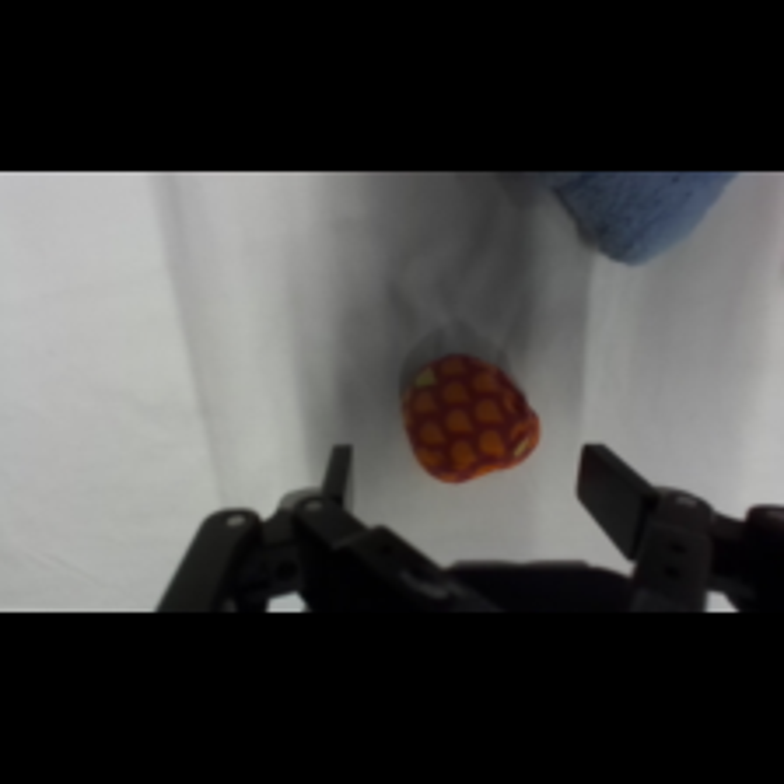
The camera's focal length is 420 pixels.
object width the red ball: 5.7 cm
